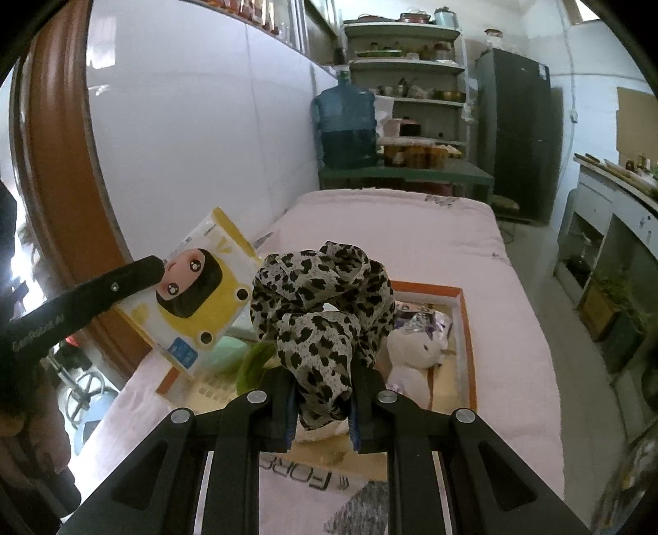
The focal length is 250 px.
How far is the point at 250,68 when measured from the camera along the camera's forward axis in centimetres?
44.3

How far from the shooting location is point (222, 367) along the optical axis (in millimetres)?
239

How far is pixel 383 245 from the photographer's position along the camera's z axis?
17.80 inches

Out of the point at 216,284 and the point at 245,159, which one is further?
the point at 245,159

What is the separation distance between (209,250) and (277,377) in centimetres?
11.3

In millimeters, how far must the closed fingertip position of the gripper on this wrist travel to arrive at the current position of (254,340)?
163

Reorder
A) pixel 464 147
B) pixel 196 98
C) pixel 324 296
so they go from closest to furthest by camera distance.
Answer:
pixel 324 296 < pixel 196 98 < pixel 464 147

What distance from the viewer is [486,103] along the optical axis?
135.8 centimetres

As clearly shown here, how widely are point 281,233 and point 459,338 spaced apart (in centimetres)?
40.5

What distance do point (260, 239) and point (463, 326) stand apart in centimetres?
42.3

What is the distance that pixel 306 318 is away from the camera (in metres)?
0.10

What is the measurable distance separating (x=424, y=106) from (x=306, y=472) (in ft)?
7.96

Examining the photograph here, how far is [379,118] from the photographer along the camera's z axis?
1195 mm

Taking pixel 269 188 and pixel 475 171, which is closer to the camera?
pixel 269 188

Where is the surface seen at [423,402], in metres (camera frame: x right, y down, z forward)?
(0.067, 0.082, 0.149)

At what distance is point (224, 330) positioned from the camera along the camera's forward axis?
6.60 inches

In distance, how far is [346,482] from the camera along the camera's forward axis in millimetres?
158

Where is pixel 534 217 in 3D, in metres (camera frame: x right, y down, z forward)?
(1.898, -0.573, 1.647)

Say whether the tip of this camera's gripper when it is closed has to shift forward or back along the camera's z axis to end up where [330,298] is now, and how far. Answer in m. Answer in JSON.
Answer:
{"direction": "back", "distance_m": 0.024}

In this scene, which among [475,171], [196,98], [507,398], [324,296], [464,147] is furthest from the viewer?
[464,147]

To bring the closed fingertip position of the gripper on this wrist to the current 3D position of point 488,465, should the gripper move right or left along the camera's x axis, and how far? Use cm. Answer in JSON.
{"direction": "right", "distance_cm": 4.6}

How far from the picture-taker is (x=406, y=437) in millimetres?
58

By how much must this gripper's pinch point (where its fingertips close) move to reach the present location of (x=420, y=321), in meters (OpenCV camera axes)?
(0.077, -0.004, 0.063)

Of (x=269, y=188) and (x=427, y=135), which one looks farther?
(x=427, y=135)

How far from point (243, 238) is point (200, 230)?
3.4 centimetres

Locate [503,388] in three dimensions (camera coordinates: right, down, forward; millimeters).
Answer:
(189, 113, 201)

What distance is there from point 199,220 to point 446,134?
2.26 m
